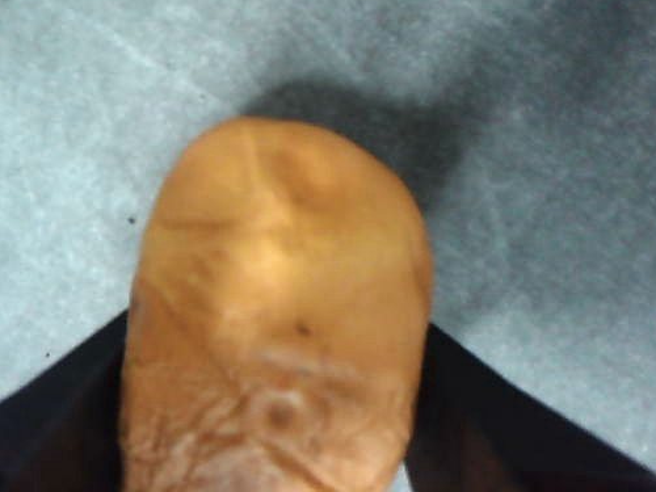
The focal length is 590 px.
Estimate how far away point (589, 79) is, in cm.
10.9
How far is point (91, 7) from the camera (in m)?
0.122
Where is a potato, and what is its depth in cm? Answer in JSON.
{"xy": [277, 256], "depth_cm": 8.3}
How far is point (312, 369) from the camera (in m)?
0.080
